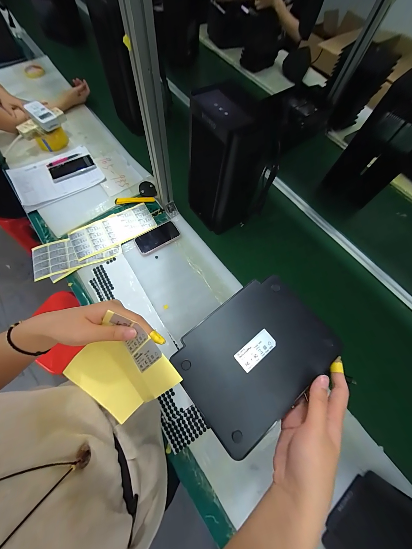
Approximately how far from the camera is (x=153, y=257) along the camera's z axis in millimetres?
685

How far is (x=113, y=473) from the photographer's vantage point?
0.916 feet

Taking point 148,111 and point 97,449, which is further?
point 148,111

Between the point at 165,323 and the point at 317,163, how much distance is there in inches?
46.84

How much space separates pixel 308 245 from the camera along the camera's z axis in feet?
2.847

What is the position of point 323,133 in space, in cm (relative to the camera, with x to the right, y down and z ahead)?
(56.1, -67.1, 98.2)

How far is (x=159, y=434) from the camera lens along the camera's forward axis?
0.455m

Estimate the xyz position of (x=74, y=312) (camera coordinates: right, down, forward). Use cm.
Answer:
(-16.3, 4.7, 25.6)

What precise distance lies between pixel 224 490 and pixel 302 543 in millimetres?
408

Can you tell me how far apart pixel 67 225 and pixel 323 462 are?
0.852 metres

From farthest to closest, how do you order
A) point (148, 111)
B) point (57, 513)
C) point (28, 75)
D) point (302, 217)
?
point (28, 75)
point (302, 217)
point (148, 111)
point (57, 513)

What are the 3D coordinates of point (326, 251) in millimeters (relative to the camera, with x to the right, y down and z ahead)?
(495, -94, 848)

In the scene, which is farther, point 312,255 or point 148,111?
point 312,255

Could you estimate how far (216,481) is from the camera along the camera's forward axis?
1.599 ft

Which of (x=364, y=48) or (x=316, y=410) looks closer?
(x=316, y=410)

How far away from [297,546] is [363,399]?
2.728 ft

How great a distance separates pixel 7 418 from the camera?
7.54 inches

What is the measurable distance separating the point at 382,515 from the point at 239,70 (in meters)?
1.786

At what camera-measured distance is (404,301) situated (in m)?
0.704

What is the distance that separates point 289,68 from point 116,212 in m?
1.358

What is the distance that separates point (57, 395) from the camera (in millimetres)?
258

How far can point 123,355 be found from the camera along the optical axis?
313 millimetres

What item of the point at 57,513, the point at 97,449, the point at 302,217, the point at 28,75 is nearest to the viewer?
the point at 57,513
